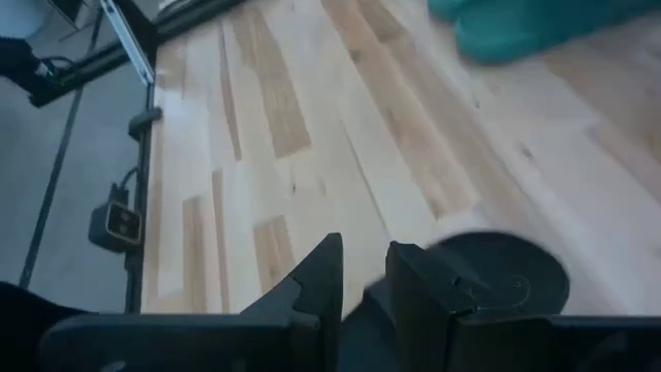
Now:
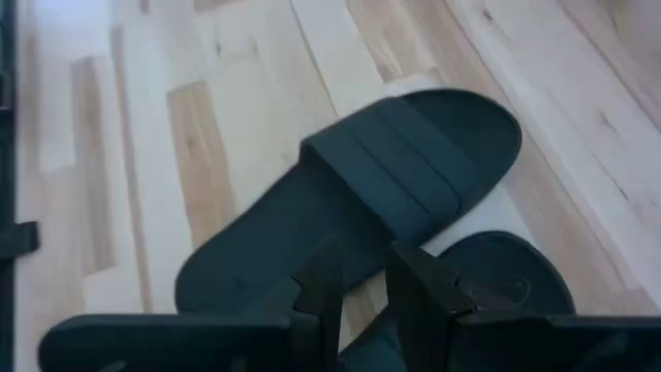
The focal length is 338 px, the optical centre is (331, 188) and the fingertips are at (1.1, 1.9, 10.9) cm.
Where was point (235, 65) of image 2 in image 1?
[308, 202]
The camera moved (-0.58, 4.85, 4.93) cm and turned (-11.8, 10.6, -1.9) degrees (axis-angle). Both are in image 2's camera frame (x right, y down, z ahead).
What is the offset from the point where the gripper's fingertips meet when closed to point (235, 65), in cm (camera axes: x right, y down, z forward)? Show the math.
In image 1: (308, 202)
Lens distortion: small
Corrected for the turn = (308, 202) rotated by (11.8, -10.6, 1.9) degrees = (243, 129)
Parallax in y = 129 - 65 = 64 px
Pixels from centre = 129 - 188 = -59 px
Depth = (focal length · move down - pixels from centre · move ahead) / parallax = (338 · 4.85 - (-59) · 4.93) / 64 = (1639.3 - (-290.87)) / 64 = 1930.17 / 64 = 30.2 cm
Right of the camera = (x - centre x) · depth / focal length = (235 - 331) · 30.2 / 338 = -8.6 cm
Down from the camera = (y - centre y) · depth / focal length = (65 - 188) · 30.2 / 338 = -11.0 cm
Offset = (right, down, depth) - fingertips = (-8.6, -11.0, 30.2) - (1.1, 1.9, 10.9) = (-9.7, -12.9, 19.3) cm
Between the fingers? no
